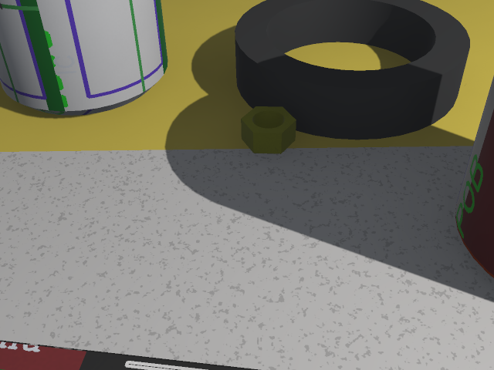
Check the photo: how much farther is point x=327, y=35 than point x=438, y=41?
by 5.2 cm
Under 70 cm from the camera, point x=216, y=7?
yes
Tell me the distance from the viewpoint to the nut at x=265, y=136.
Roughly 22.2 cm from the viewpoint.
